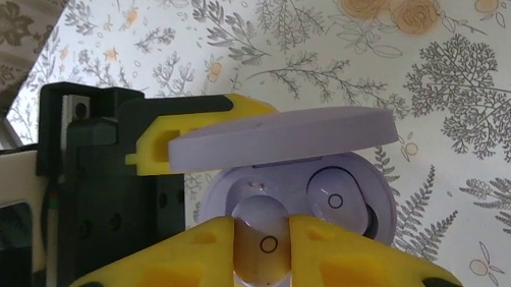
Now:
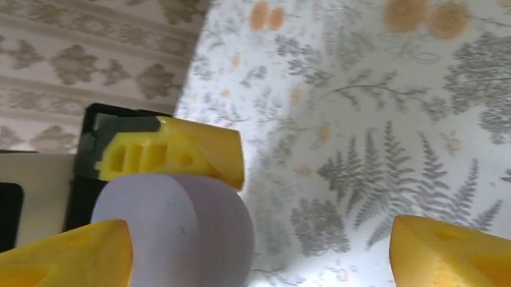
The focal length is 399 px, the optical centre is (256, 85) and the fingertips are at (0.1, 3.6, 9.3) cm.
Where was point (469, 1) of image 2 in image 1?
out of view
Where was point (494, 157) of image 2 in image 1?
[453, 166]
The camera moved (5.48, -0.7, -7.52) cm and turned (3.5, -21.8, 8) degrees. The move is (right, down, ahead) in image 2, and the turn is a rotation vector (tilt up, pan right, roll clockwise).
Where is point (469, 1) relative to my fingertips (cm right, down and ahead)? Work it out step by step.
In image 1: out of view, so can't triangulate
Depth by eye ≈ 27.8 cm
Right of the camera ≈ 15.0 cm
Down from the camera ≈ -5.9 cm
Offset = (right, down, depth) - fingertips = (15.0, -5.9, 27.8) - (0.1, 3.6, 9.3) = (14.9, -9.5, 18.5) cm
Between the fingers? no
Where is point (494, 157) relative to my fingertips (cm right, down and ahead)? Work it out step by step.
In image 1: (453, 166)
Lens distortion: small
With the camera's turn undone = (453, 166) rotated by (-3.5, 21.8, -8) degrees = (723, 173)
Shift in x = 723 - 494 = 229 px
Pixels from centre = 723 - 256 = 467 px
Depth = (focal length × move right - pixels from centre × move ahead) / shift = (399 × 5.48 - 467 × (-7.52)) / 229 = (2186.52 - (-3511.84)) / 229 = 5698.36 / 229 = 24.9 cm
Right of the camera ≈ 15.0 cm
Down from the camera ≈ 4.6 cm
Offset = (right, down, depth) - fingertips = (15.0, 4.6, 24.9) - (0.1, 3.6, 9.3) = (14.9, 1.0, 15.6) cm
Between the fingers? no
